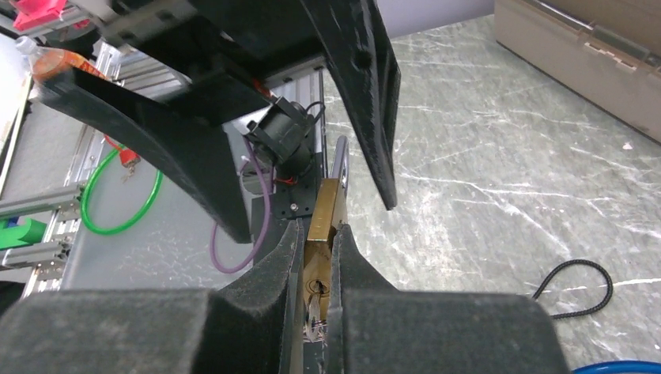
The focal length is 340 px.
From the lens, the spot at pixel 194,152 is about 0.189 m away.
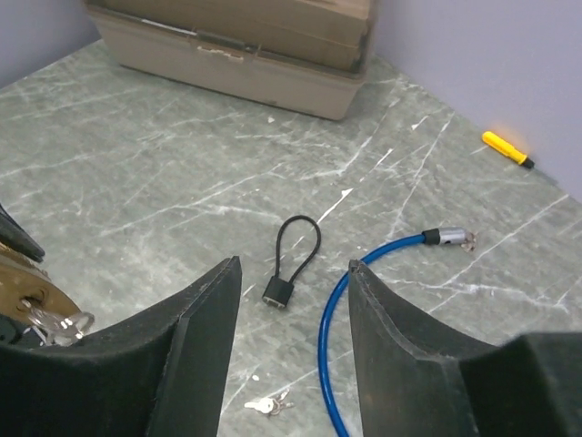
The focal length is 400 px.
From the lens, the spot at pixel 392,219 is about 0.602 m away.
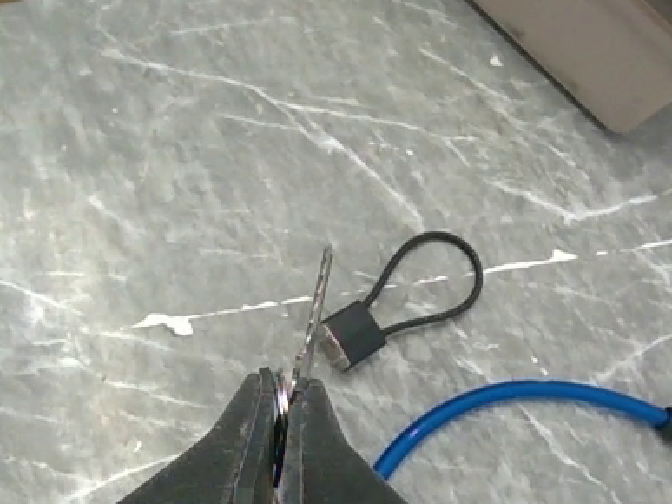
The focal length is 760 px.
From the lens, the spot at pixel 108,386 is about 0.414 m away.
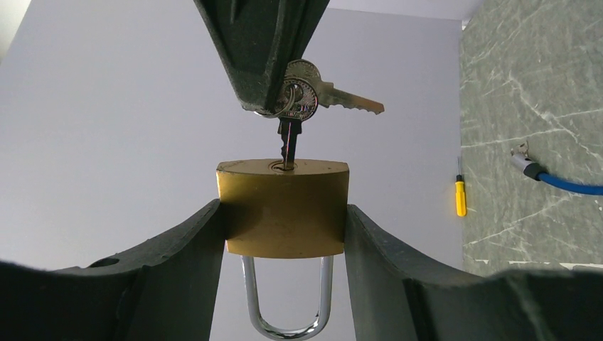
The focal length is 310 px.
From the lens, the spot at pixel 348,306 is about 0.675 m away.
